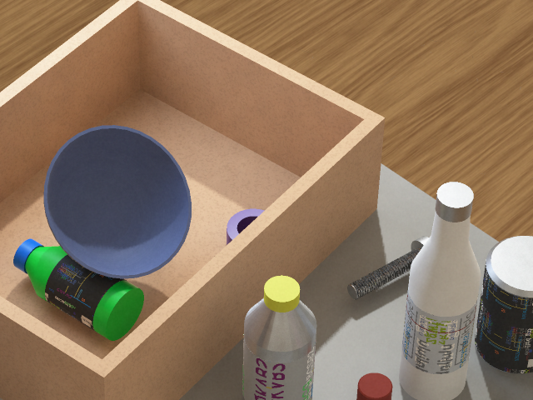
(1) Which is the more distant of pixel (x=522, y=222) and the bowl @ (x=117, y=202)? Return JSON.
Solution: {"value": "pixel (x=522, y=222)"}
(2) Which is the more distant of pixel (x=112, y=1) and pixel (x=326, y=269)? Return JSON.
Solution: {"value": "pixel (x=112, y=1)"}
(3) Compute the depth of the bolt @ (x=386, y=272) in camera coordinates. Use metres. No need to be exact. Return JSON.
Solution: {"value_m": 1.9}
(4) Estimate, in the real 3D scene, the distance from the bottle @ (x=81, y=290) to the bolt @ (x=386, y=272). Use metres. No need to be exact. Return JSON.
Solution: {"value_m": 0.3}
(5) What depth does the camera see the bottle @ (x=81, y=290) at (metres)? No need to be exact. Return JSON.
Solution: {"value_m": 1.9}
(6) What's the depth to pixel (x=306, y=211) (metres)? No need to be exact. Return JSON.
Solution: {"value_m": 1.9}
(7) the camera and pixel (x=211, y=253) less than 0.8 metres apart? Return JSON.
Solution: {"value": false}
